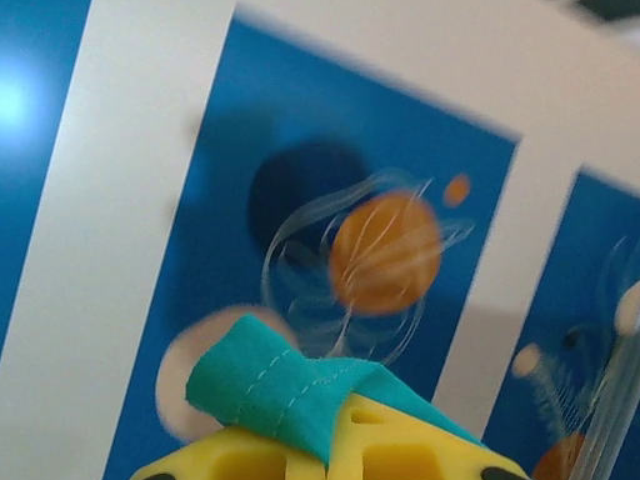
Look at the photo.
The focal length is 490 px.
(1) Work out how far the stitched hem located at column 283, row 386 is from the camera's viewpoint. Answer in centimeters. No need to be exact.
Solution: Approximately 8 centimeters.
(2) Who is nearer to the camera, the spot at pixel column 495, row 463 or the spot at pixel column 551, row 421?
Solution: The spot at pixel column 495, row 463.
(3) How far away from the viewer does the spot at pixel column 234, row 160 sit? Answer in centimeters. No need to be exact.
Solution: Approximately 52 centimeters.
